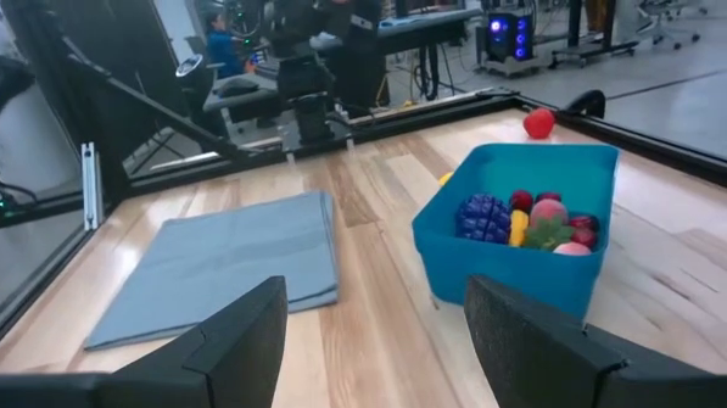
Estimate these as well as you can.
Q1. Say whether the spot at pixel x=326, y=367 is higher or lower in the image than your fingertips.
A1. lower

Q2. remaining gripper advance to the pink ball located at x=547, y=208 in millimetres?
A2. 233

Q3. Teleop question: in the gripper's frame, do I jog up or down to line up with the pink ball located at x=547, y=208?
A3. down

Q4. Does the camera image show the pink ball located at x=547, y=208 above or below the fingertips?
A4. above

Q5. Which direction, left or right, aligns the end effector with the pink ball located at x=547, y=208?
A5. right

